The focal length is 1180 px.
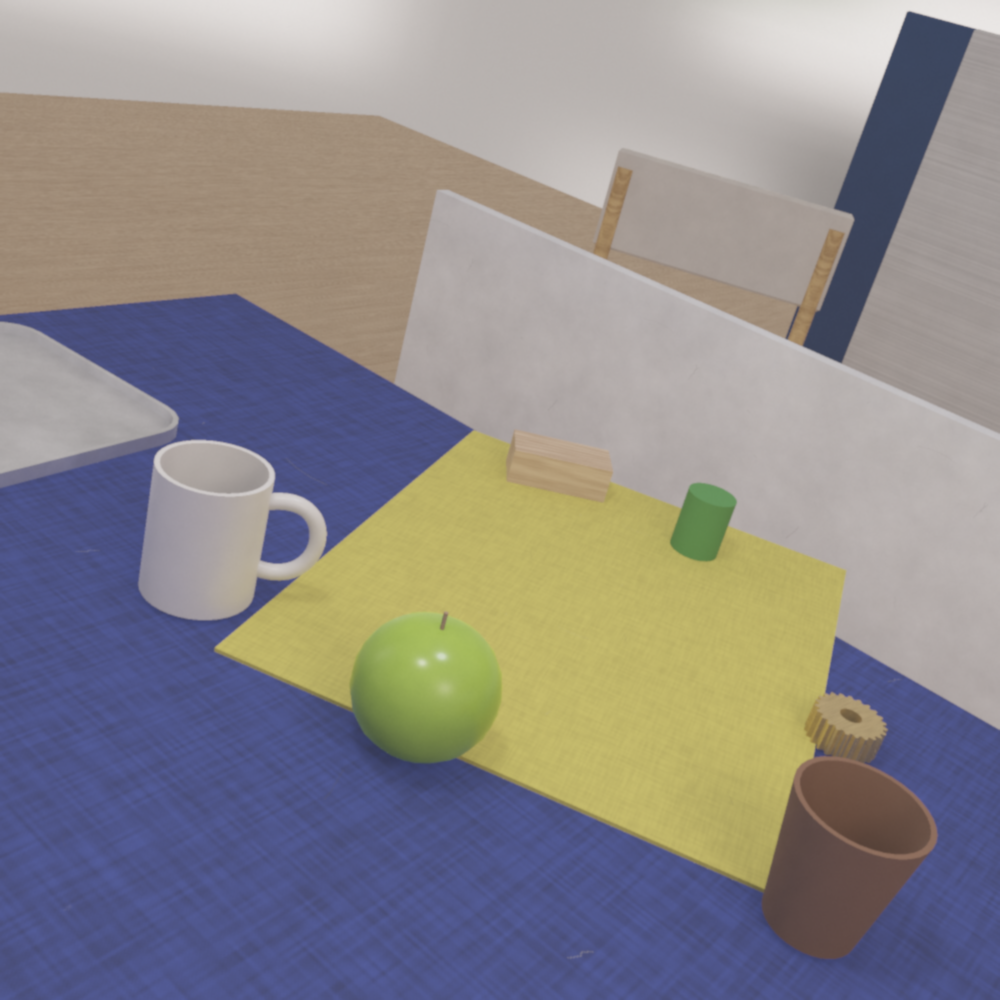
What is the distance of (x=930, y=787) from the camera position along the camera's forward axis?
0.730 metres

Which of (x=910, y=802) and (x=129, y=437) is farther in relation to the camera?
(x=129, y=437)

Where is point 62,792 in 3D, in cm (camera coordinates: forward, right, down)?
(55.1, -20.5, 13.7)

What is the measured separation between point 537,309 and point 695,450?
0.251 m

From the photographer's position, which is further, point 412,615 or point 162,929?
point 412,615

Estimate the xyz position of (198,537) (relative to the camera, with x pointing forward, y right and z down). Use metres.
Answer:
(0.667, -0.171, 0.021)

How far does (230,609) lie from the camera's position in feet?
2.300

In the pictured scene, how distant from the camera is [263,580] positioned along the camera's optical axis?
29.62 inches

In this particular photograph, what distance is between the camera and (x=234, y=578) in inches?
27.20

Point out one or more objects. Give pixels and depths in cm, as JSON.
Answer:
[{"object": "block", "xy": [558, 466], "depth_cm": 96.2}, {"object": "cylinder", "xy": [703, 522], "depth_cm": 91.0}]

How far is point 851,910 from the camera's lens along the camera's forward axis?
21.71 inches

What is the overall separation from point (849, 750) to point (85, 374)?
2.123ft

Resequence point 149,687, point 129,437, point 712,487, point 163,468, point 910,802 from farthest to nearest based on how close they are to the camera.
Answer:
point 712,487, point 129,437, point 163,468, point 149,687, point 910,802

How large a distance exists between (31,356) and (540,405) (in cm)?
59.7

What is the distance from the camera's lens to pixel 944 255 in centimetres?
219.2

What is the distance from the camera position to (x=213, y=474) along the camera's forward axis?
28.42 inches

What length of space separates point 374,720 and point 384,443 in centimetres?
41.8

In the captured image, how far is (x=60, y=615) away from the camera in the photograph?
26.33 inches
